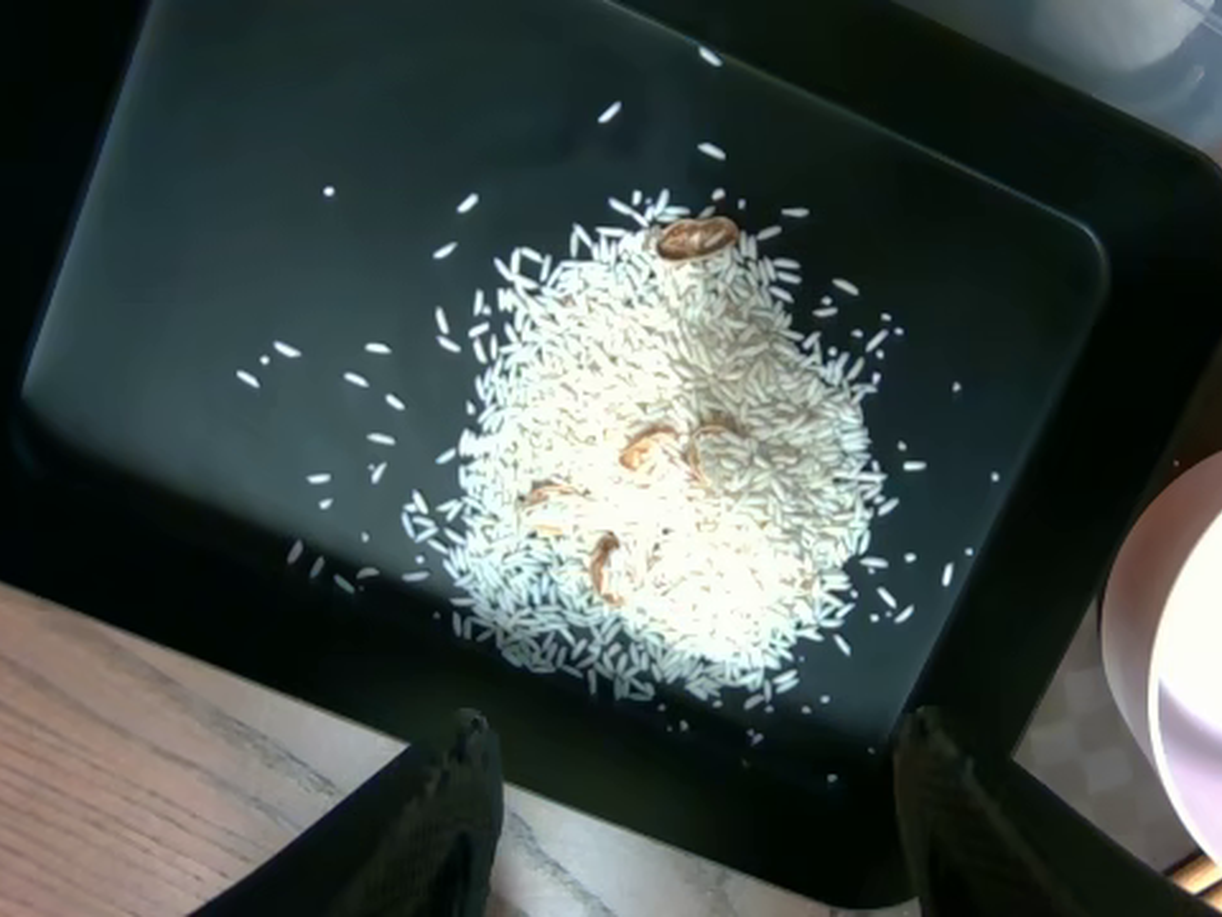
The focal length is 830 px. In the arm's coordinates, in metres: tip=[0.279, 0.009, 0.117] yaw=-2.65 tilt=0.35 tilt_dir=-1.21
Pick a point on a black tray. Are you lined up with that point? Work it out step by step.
Black tray: at (1055, 278)
Where the gripper would land: (665, 540)
Offset right in the image ≈ 0.100 m
Offset up in the image ≈ 0.069 m
Image right, in the arm's axes = (cos(yaw), sin(yaw)) = (cos(-2.65), sin(-2.65)) = (-0.882, -0.472)
Image up, in the arm's axes = (-sin(yaw), cos(yaw)) = (0.472, -0.882)
Move = offset right * image right + offset up * image up = 0.100 * (-0.882, -0.472) + 0.069 * (0.472, -0.882) = (-0.056, -0.108) m
Goal = tip + move = (0.279, 0.009) + (-0.056, -0.108) = (0.223, -0.099) m
Length of the move = sqrt((-0.056)^2 + (-0.108)^2) = 0.122 m
Lined up (within 0.02 m)? 0.122 >= 0.02, so no
